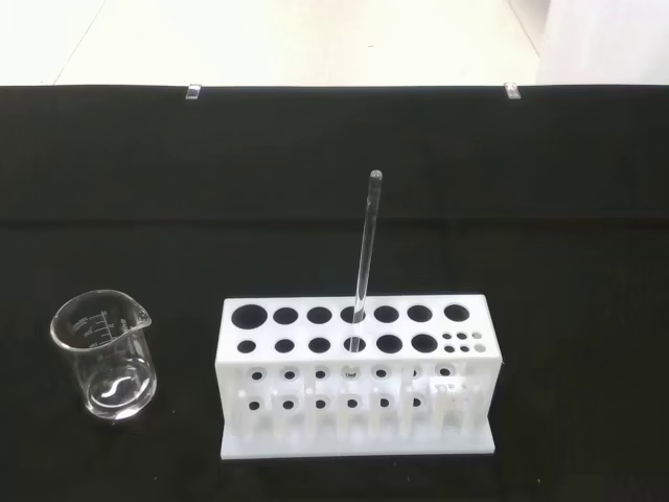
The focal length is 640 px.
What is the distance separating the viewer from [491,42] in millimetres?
2824

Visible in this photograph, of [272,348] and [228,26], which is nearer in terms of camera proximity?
[272,348]

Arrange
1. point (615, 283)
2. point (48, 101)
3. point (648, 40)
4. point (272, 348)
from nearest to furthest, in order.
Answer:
point (272, 348) → point (615, 283) → point (48, 101) → point (648, 40)

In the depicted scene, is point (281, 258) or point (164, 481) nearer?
point (164, 481)

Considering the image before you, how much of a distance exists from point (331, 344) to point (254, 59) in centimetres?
237.9

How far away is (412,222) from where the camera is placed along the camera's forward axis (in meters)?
0.77

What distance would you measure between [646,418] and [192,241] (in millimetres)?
501

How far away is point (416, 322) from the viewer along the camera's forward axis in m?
0.53

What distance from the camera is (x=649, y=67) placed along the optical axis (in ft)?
3.93

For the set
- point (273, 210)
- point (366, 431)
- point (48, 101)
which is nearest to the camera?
point (366, 431)

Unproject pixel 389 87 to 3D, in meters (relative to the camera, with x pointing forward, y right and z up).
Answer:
(1.025, 0.083, 0.264)

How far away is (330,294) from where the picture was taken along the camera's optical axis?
26.82 inches

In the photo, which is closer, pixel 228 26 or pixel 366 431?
pixel 366 431

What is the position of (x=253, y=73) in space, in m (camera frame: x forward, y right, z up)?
(2.605, -0.341, 0.724)

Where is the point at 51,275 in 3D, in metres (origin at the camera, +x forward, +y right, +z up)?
(0.699, -0.310, -0.026)

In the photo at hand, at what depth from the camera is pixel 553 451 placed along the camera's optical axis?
547 millimetres

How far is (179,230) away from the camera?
75.7 centimetres

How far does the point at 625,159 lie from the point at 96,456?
744 mm

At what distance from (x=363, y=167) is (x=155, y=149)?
289 millimetres

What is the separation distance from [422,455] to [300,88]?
2.167 ft

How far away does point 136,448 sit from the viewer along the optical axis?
546 millimetres

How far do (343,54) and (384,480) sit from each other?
7.967 feet

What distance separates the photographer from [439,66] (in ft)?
8.73
